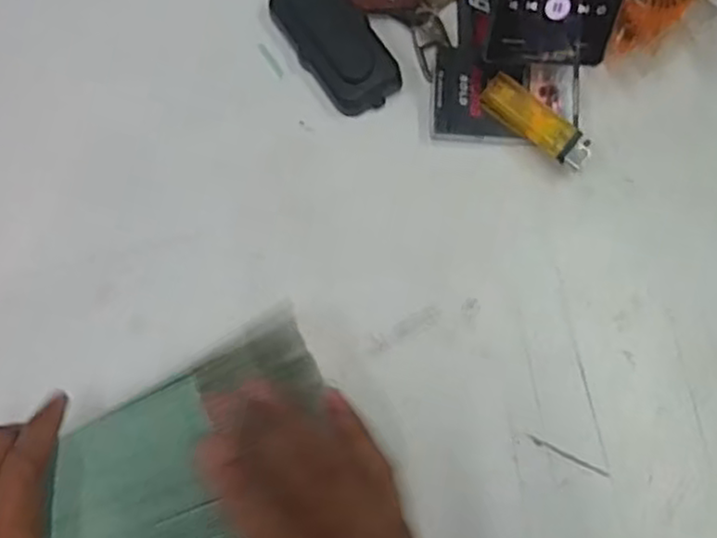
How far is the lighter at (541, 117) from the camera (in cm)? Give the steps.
Endpoints: (485, 84), (586, 160)
Actual size ≈ 8.3 cm
Size in pixels = √((586 − 485)² + (160 − 84)²) = 126 px
Focal length ≈ 700 px
Depth = focal length × actual size / size in pixels = 700 × 8.3 / 126 = 46.1 cm
